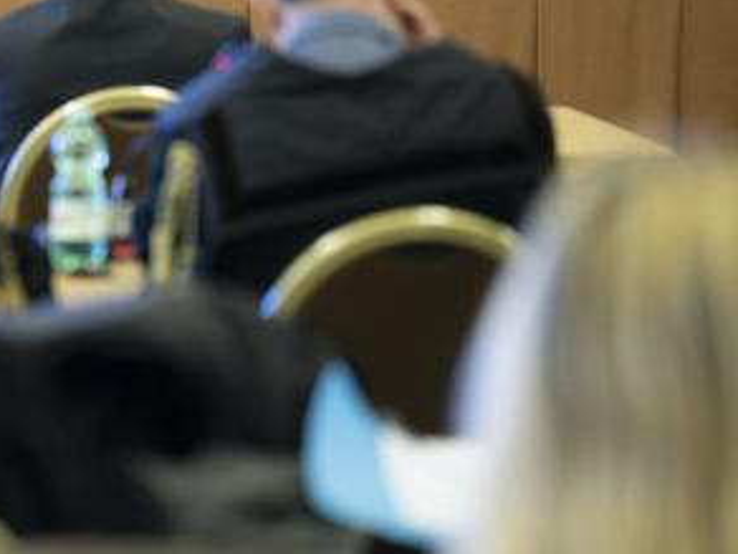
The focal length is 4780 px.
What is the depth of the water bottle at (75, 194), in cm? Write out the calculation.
Edge pixels: (79, 112), (78, 275)
True size ~ 23.0 cm
Size in pixels = sqrt((79 - 78)**2 + (275 - 112)**2) = 163 px
Distance = focal length * true size / size in pixels = 4780 * 23.0 / 163 = 674.5 cm
